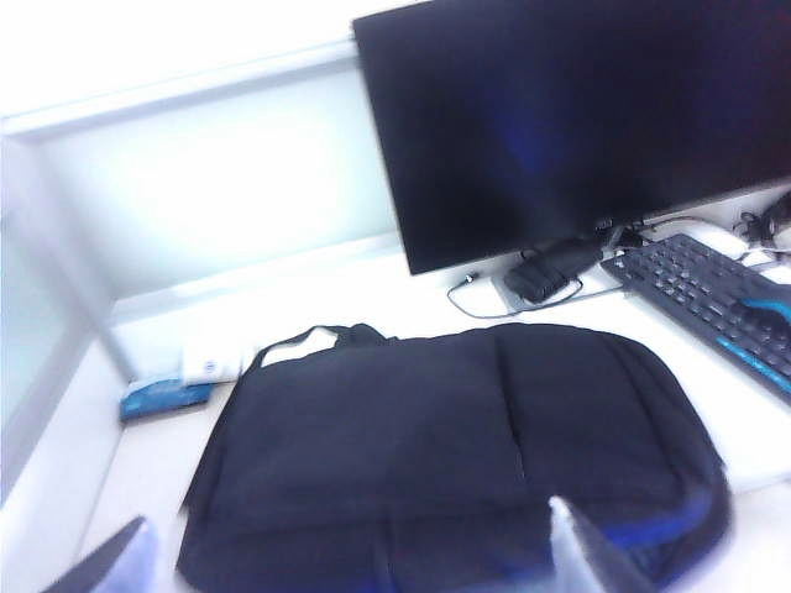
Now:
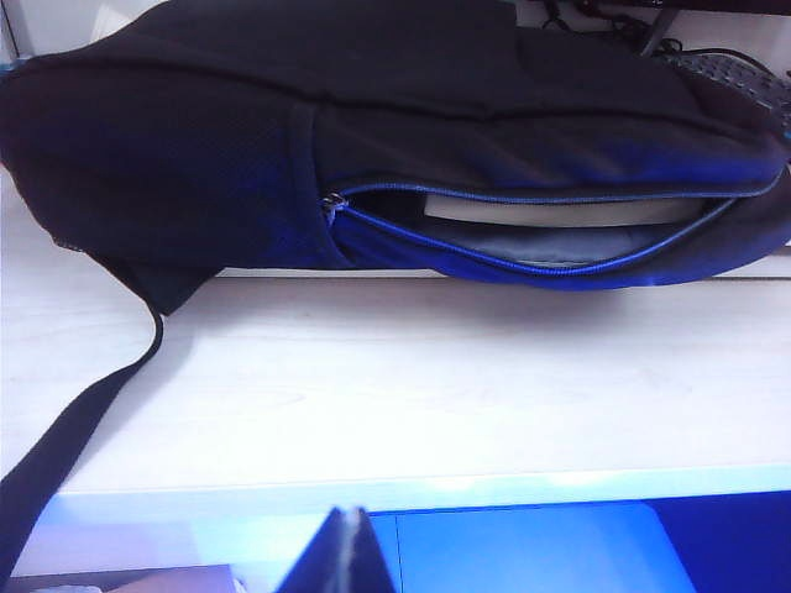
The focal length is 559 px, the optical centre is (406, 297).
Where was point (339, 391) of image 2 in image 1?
out of view
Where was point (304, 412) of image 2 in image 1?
out of view
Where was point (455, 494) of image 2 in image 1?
out of view
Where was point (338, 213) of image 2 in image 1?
out of view
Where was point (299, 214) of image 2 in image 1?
out of view
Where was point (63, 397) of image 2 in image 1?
out of view
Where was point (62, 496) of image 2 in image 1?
out of view
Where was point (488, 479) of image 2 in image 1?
out of view
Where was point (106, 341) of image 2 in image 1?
out of view
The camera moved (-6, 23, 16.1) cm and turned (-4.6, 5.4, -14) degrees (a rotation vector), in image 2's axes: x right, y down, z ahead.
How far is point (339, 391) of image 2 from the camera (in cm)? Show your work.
Match in image 1: out of view, so can't triangulate
Estimated depth ~ 30.6 cm
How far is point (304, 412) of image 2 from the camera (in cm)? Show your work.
Match in image 1: out of view, so can't triangulate
Estimated depth ~ 29.3 cm
